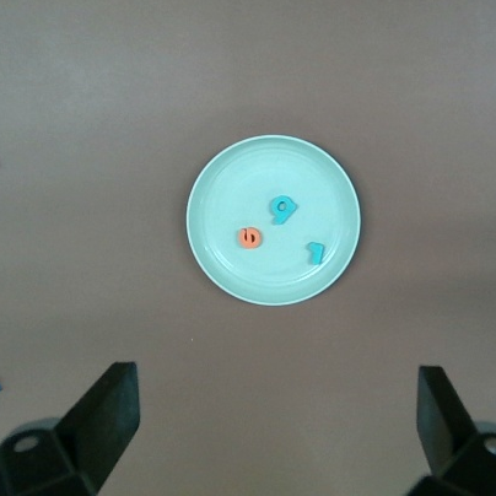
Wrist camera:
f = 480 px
**Question:** Work out how far the gripper fingertips are from the blue plate at pixel [276, 186].
Options: 0.40 m | 0.57 m
**Answer:** 0.40 m

